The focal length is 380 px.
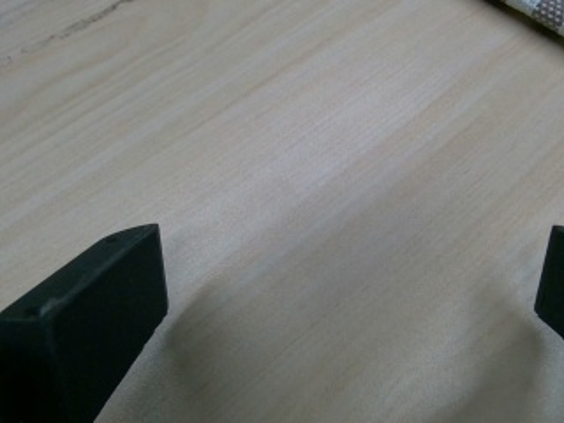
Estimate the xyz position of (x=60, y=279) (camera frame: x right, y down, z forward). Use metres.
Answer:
(-0.035, 0.011, 0.065)

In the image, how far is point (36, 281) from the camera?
4.53 inches

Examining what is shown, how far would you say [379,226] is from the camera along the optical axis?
11.2 cm

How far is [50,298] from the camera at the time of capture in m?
0.059

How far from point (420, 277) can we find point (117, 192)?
96 mm

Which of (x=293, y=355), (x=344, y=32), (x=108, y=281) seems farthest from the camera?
(x=344, y=32)

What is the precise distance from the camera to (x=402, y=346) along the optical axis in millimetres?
97

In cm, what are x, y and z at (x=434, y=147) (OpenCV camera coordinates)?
(5.0, -2.1, 12.2)

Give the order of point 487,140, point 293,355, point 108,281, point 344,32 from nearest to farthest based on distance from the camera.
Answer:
point 108,281
point 293,355
point 487,140
point 344,32

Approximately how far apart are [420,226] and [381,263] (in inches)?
0.67

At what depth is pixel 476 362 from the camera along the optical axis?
0.093 metres

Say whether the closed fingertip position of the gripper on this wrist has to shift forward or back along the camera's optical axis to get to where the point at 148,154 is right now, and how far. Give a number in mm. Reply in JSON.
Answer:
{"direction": "forward", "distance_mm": 19}

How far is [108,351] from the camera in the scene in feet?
0.223

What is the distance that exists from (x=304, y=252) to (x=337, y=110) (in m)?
0.053

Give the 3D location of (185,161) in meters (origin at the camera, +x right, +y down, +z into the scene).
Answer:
(-0.031, -0.016, 0.129)

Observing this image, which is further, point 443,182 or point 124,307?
point 443,182

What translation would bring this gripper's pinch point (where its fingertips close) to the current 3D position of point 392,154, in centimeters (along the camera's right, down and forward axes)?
(1.6, -2.6, 1.0)

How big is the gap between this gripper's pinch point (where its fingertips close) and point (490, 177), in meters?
0.050

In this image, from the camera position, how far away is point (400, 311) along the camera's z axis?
101 mm

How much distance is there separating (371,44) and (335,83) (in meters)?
0.024

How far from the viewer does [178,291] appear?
110mm

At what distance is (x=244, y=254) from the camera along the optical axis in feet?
0.370

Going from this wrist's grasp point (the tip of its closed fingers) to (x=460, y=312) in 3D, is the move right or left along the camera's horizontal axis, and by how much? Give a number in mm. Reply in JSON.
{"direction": "right", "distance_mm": 28}

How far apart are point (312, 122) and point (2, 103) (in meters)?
0.113

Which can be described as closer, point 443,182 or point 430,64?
point 443,182

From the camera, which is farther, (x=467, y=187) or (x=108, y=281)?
(x=467, y=187)

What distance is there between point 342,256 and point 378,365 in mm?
30
